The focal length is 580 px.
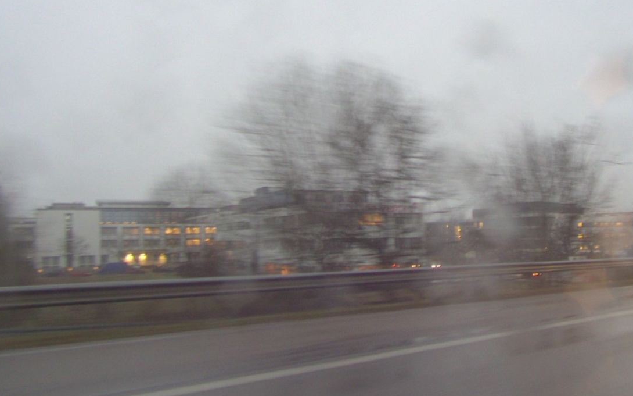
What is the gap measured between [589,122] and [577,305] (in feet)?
47.3

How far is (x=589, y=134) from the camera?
23.8 m

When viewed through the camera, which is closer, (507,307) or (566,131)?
(507,307)

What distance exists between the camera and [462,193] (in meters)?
25.8

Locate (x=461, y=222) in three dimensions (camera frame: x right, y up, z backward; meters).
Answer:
(6.80, -1.11, -26.42)

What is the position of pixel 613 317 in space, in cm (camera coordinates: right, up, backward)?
(532, -205, -986)

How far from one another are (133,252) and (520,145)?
22225 millimetres

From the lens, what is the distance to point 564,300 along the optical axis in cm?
1282

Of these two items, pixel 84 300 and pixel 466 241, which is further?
pixel 466 241

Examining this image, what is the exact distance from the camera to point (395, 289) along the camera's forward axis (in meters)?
26.5

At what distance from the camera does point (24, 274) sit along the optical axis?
32.5 m

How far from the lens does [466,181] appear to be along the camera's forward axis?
25.3 metres

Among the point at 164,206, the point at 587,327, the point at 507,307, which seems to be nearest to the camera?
the point at 587,327

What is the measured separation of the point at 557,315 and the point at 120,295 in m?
7.49

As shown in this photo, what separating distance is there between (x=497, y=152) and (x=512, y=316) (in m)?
17.8

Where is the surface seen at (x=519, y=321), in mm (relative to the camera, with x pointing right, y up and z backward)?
(3432, -2000, -9413)

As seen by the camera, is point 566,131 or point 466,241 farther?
point 466,241

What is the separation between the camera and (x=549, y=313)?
408 inches

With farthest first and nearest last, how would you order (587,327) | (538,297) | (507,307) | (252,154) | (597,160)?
1. (597,160)
2. (252,154)
3. (538,297)
4. (507,307)
5. (587,327)

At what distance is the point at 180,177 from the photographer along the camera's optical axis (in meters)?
36.2

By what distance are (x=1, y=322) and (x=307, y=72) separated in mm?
33141

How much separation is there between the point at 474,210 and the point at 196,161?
1716 cm

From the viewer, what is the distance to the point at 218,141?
17436 mm
